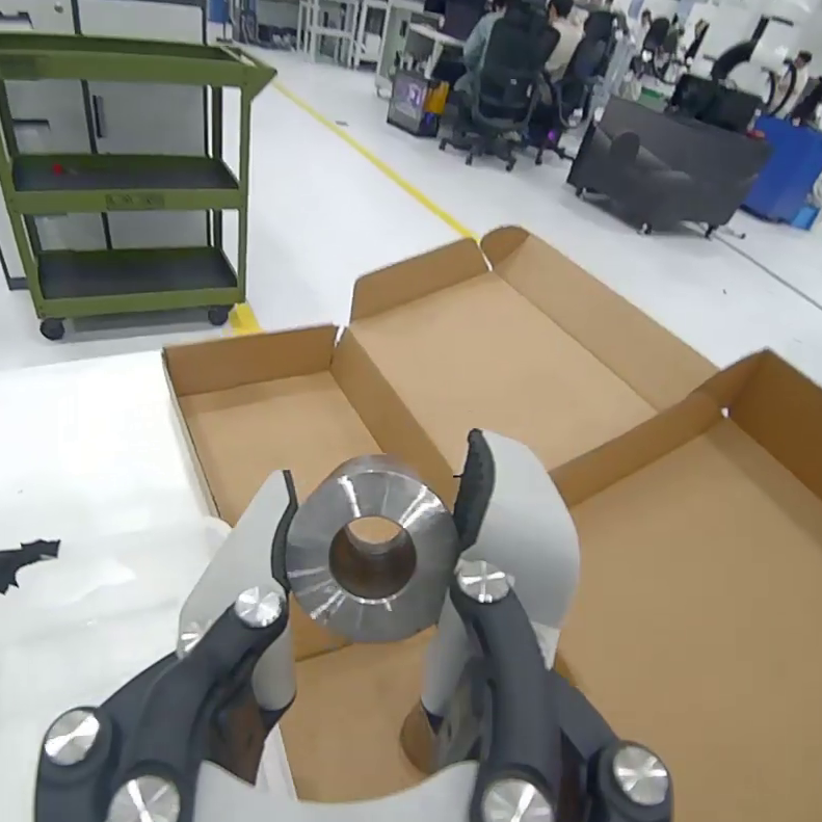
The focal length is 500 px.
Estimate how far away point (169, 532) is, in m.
0.458
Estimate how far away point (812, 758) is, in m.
0.258
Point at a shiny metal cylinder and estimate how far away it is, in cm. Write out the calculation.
Pixel: (367, 584)
Opposite edges: (343, 635), (401, 462)
Apparent size = √((401 − 343)² + (635 − 462)²) = 182 px
Physical size ≈ 4.0 cm
Depth = focal length × physical size ÷ apparent size = 500 × 4.0 ÷ 182 = 11.0 cm
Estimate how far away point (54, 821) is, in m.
0.063
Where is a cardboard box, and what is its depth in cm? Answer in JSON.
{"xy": [788, 614], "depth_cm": 29.0}
